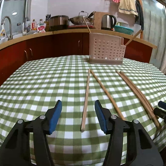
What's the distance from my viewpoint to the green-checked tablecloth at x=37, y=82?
around 23.2 cm
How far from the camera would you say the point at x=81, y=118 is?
around 14.3 cm
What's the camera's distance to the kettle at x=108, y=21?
around 66.1 cm
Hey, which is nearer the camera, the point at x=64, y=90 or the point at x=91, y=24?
the point at x=64, y=90
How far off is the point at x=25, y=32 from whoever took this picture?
around 70.4 cm
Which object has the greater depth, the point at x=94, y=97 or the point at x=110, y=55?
the point at x=110, y=55
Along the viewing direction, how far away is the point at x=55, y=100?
around 17.5 cm
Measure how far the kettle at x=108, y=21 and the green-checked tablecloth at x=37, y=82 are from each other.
around 93.4 cm
